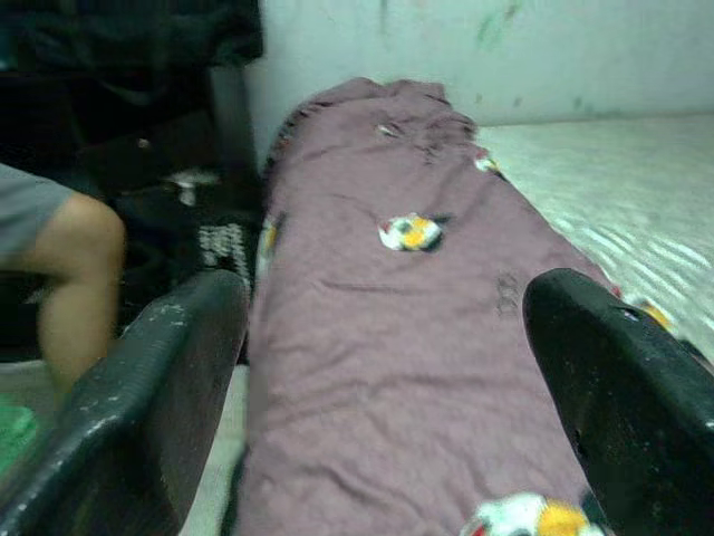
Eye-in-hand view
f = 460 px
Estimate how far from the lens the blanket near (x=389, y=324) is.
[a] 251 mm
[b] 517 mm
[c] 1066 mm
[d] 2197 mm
b
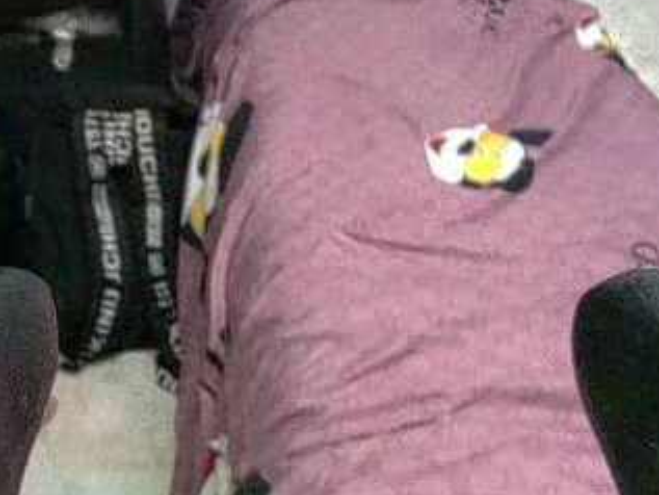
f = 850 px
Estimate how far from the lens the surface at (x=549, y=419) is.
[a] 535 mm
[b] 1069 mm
a
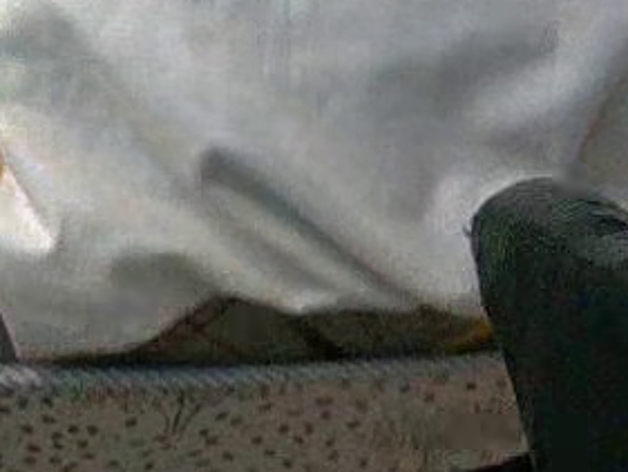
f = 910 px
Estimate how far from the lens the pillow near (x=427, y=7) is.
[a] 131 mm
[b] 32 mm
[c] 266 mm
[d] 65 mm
c
